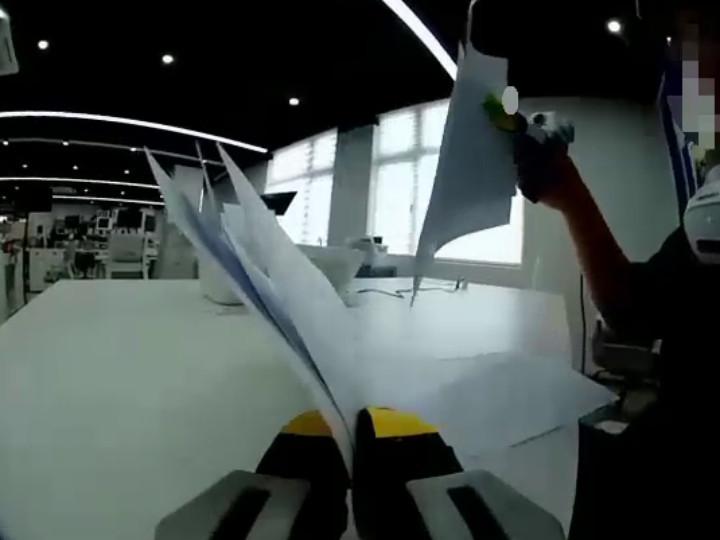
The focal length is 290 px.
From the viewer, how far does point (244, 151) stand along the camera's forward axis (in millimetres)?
4911

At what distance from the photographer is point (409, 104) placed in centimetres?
289.4

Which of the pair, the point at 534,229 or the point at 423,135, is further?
the point at 423,135

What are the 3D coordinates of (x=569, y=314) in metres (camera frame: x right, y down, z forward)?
(1.789, 0.365, 1.900)

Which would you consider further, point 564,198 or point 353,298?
point 353,298

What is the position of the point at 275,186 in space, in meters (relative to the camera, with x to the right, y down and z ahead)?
(-1.456, -1.449, 4.596)

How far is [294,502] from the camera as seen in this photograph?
0.050m

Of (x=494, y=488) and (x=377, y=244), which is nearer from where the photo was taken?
(x=494, y=488)

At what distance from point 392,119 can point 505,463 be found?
3605mm

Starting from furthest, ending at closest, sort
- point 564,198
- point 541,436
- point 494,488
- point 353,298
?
1. point 353,298
2. point 564,198
3. point 541,436
4. point 494,488

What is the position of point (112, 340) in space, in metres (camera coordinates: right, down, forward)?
(-0.329, 0.092, 0.260)

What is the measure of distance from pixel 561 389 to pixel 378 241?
2676mm

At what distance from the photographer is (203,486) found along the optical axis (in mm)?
100

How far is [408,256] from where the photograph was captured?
2941 millimetres

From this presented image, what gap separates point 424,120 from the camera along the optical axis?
2.853 metres

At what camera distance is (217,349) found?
0.316 metres

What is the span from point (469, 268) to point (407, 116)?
192.7 centimetres

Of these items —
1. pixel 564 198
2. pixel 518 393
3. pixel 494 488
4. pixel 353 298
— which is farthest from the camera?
pixel 353 298

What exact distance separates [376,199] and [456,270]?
1.288 m

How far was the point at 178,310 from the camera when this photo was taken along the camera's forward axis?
48.0 centimetres

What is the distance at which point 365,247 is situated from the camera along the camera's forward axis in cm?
270.4

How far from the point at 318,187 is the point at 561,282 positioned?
3.262 meters

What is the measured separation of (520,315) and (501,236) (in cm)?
190.1
